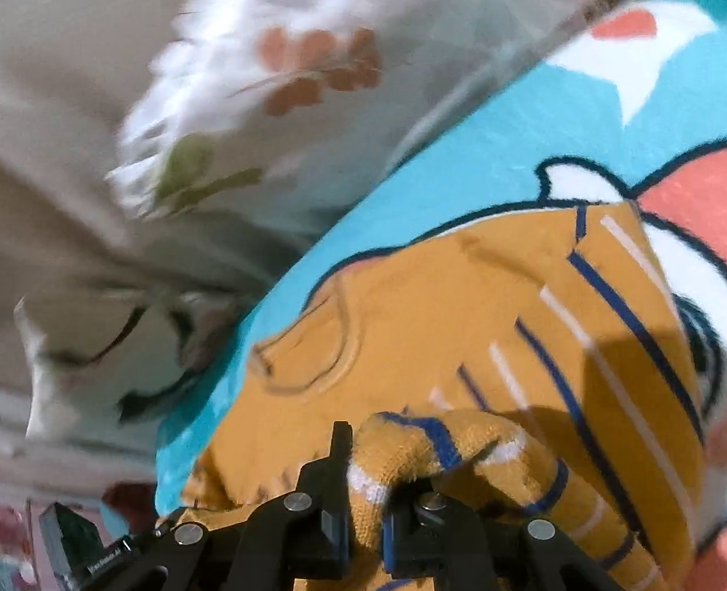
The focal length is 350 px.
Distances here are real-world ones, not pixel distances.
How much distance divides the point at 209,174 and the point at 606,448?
288 mm

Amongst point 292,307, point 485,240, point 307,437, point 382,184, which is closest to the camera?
point 485,240

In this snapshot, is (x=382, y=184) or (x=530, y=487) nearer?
(x=530, y=487)

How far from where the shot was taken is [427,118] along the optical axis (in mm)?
235

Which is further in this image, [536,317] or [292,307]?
[292,307]

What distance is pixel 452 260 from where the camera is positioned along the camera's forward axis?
198 millimetres

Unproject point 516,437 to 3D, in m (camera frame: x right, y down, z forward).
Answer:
(0.043, 0.038, 0.084)

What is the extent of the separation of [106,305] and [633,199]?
0.432 m

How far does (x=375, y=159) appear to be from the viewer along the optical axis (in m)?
0.263

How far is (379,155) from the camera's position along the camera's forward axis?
10.22 inches

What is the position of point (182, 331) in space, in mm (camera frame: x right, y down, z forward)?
(-212, 38, 373)

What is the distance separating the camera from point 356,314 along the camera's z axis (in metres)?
0.247

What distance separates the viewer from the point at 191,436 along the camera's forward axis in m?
0.452

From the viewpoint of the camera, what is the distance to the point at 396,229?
26.1 centimetres

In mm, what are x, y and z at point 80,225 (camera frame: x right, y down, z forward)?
(-279, -81, 262)

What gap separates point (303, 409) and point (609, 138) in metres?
0.284

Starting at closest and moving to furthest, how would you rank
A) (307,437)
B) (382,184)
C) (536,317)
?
(536,317)
(307,437)
(382,184)

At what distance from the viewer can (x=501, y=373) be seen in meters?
0.152

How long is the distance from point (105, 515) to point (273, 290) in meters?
1.431

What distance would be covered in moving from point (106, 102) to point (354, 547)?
320 millimetres

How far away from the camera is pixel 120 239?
0.972 ft

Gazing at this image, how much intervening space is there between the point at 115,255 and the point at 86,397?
17.3cm

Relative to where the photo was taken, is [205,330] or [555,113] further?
[205,330]
